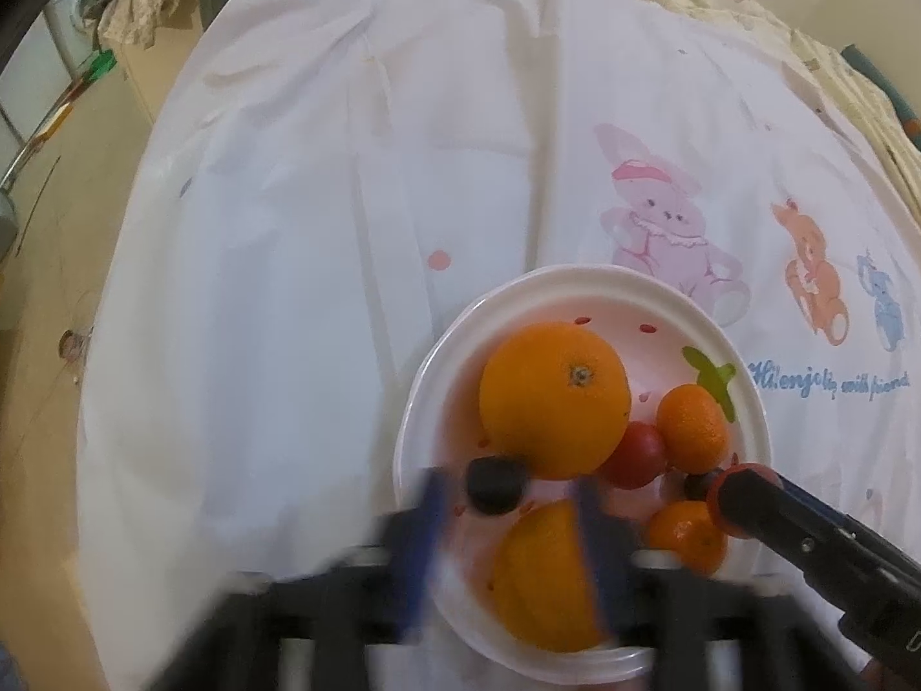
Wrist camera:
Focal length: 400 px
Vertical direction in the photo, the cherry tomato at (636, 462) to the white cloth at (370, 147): up.
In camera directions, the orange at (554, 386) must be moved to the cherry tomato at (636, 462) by 4.2 cm to the right, 3.5 cm down and 3.4 cm forward.
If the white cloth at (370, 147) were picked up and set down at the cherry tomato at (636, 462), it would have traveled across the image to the right.
